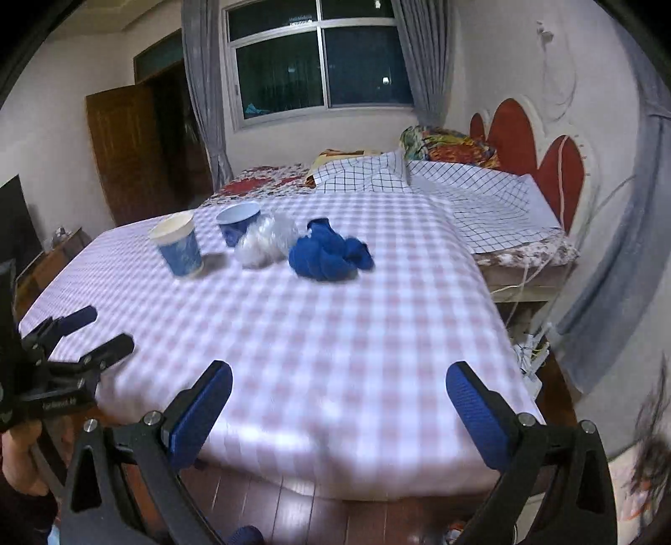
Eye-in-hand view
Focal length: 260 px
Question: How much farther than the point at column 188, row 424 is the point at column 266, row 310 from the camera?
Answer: Something like 0.203m.

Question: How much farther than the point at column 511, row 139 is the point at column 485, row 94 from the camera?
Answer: Something like 0.188m.

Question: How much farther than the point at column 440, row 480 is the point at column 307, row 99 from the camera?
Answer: Something like 1.662m.

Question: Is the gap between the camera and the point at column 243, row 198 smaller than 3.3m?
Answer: Yes.

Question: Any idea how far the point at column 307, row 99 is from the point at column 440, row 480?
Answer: That's roughly 2.499m.

